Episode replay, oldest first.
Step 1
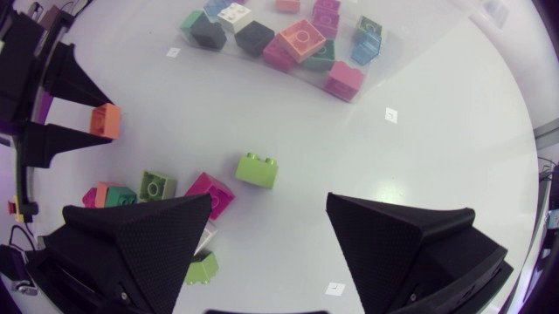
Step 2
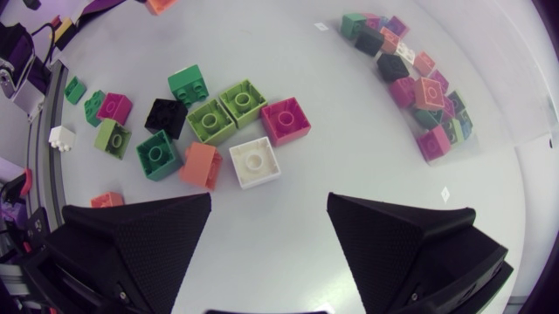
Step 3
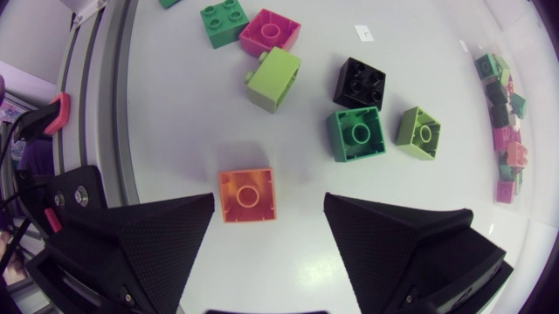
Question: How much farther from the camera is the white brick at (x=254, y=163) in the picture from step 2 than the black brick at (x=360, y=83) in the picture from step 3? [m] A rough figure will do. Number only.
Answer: 0.03

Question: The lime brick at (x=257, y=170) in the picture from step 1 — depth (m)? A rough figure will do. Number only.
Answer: 0.15

